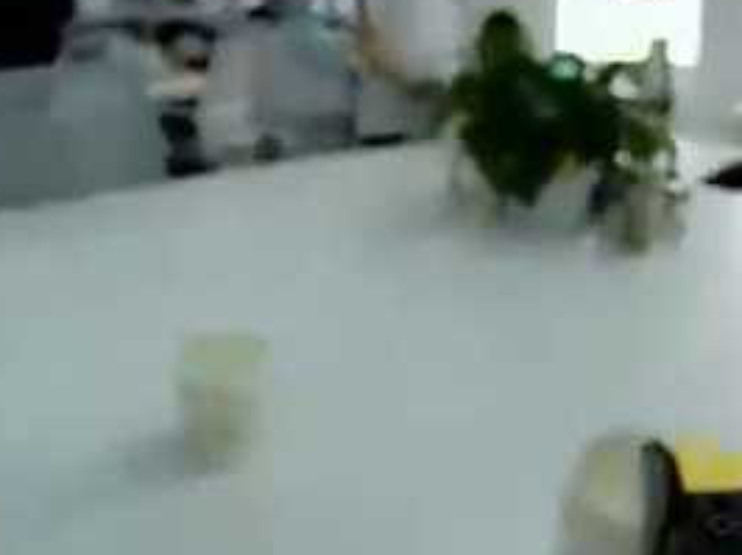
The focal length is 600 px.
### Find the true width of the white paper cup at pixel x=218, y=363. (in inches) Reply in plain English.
Measured across, the white paper cup at pixel x=218, y=363 comes to 2.2 inches.

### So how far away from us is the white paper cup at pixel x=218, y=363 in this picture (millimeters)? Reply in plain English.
From the viewpoint of this photo, the white paper cup at pixel x=218, y=363 is 395 millimeters away.

